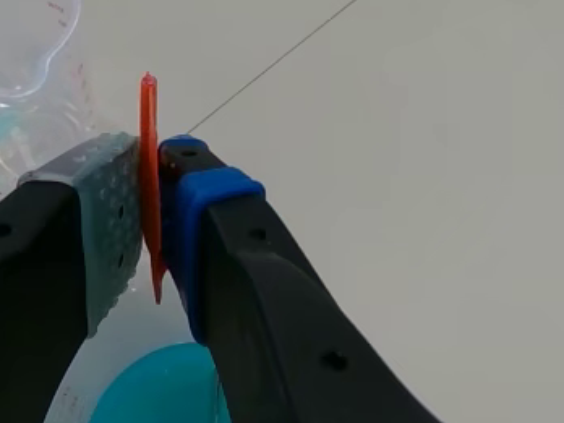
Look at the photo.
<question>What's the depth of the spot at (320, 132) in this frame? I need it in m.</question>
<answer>0.345 meters.</answer>
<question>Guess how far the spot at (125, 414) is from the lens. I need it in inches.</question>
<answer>9.5 inches.</answer>
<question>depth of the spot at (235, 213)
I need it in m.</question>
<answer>It's roughly 0.098 meters from the lens.</answer>
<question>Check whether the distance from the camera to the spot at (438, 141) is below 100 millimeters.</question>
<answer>Nope.</answer>
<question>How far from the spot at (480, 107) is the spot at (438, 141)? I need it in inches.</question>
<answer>1.4 inches or so.</answer>
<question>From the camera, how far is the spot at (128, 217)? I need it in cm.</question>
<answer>I'd say 11.9 centimeters.</answer>
